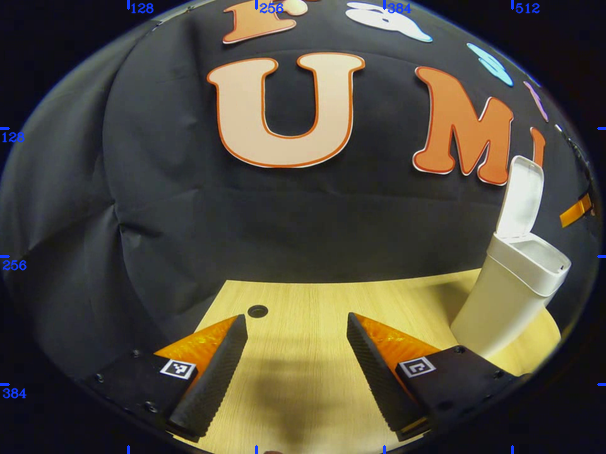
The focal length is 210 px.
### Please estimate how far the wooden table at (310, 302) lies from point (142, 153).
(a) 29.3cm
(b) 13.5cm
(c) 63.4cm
(c) 63.4cm

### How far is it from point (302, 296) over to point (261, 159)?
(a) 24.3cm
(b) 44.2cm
(b) 44.2cm

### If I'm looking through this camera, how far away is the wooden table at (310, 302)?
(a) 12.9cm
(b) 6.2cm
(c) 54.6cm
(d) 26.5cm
(c) 54.6cm

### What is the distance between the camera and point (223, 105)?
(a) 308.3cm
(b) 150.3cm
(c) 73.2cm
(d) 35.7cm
(d) 35.7cm

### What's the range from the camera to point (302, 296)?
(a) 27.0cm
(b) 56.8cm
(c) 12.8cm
(b) 56.8cm

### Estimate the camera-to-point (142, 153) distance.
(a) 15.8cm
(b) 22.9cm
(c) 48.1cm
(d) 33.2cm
(d) 33.2cm

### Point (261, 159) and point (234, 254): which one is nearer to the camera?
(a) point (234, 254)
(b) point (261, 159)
(b) point (261, 159)

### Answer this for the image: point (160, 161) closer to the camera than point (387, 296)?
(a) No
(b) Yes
(b) Yes

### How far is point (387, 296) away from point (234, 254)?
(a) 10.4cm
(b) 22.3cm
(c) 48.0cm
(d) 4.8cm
(c) 48.0cm

